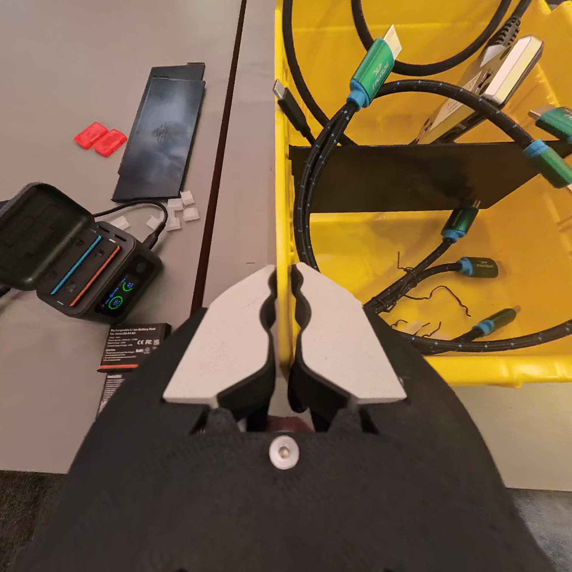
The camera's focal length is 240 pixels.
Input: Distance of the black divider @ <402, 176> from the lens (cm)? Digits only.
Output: 17.9
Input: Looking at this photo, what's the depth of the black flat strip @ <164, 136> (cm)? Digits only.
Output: 28.9
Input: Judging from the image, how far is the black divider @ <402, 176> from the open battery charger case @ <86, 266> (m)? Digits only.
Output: 0.250
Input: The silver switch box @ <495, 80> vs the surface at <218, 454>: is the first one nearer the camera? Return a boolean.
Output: false
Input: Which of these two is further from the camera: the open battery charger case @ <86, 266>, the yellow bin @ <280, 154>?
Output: open battery charger case
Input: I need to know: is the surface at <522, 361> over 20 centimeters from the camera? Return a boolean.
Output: false
